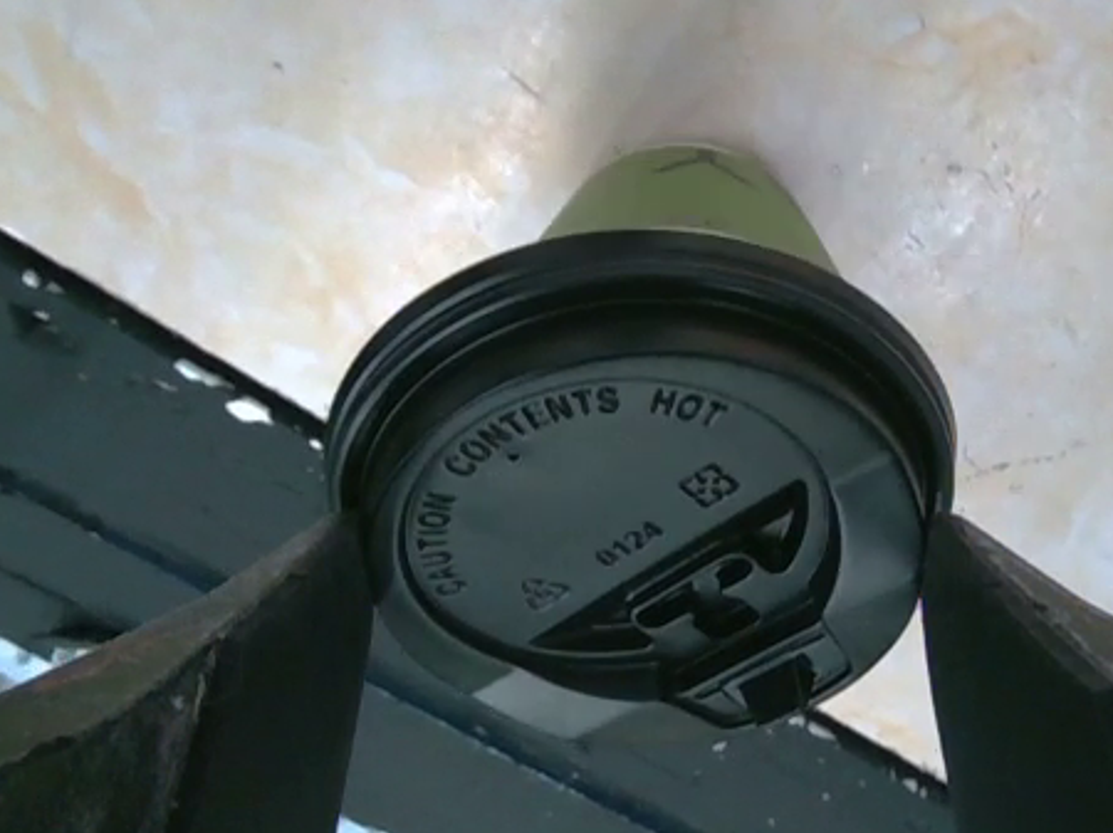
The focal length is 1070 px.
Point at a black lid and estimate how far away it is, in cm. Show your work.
Position in the image: (639, 448)
Edges: (335, 499), (949, 463)
Size in pixels = sqrt((949 - 335)^2 + (499 - 463)^2) = 615 px
Real size ≈ 8.0 cm
Distance from the camera = focal length * real size / size in pixels = 1070 * 8.0 / 615 = 13.9 cm
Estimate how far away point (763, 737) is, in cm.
33.3
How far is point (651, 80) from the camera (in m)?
0.254
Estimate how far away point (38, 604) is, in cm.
31.2
